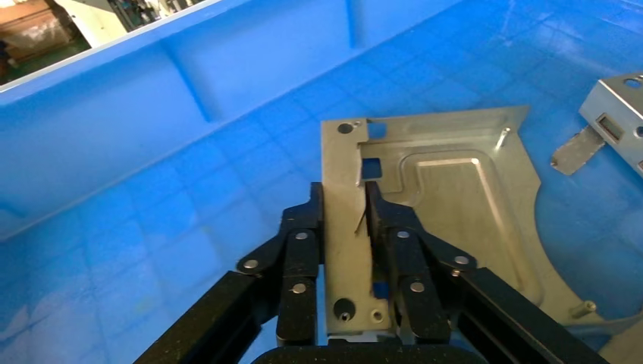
- how far is it the surface at (191, 15) to the surface at (479, 122)
- approximately 16.3 cm
- Tell me if the surface at (188, 19) is beyond 7 cm from the camera.
- yes
- So how far away from us is the surface at (479, 122) in this picture?
- approximately 18.3 cm
